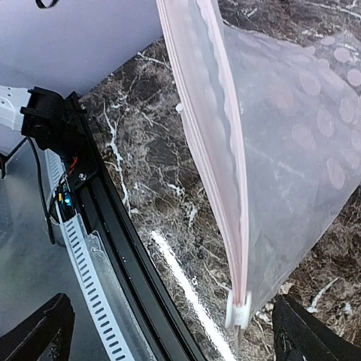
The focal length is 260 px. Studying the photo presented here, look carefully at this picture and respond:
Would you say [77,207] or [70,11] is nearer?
[77,207]

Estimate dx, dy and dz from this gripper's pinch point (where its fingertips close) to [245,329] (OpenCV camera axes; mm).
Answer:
(78, 118, 161)

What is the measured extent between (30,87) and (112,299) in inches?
20.99

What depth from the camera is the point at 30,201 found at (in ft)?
1.621

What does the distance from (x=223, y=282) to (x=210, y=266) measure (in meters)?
0.026

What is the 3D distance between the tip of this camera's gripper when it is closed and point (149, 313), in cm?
24.6

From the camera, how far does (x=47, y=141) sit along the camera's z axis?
1.332 ft

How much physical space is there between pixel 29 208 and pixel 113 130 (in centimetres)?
25.0

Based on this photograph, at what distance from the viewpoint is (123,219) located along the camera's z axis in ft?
1.253

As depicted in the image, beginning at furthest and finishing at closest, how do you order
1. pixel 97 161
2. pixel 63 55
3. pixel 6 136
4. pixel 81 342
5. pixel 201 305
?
1. pixel 6 136
2. pixel 63 55
3. pixel 97 161
4. pixel 81 342
5. pixel 201 305

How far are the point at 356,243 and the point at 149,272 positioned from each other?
26.6 cm

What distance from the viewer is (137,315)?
30.9cm

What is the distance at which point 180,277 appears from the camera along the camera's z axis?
1.026ft

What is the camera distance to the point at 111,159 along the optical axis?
0.446 m

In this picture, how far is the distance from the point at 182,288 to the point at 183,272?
0.021 m

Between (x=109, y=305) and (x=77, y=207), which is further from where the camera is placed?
(x=77, y=207)

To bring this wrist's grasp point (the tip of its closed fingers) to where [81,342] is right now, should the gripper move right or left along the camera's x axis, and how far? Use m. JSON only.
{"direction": "left", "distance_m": 0.145}

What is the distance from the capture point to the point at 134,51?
61.9 cm

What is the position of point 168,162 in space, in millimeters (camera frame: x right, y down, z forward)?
(-18, -27, 394)

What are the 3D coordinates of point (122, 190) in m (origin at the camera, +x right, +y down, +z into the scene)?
(-0.092, 0.016, 0.407)

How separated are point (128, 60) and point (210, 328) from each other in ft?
1.915

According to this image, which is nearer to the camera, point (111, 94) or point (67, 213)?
point (67, 213)

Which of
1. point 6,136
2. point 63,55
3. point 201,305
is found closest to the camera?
point 201,305

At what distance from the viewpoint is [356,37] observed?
357 millimetres

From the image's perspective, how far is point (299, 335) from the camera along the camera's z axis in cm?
7.0

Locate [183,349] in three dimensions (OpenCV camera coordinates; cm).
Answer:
(0.6, 20.7, 26.8)

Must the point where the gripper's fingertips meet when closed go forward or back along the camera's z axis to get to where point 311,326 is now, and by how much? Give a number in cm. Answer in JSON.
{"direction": "back", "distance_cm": 2.7}
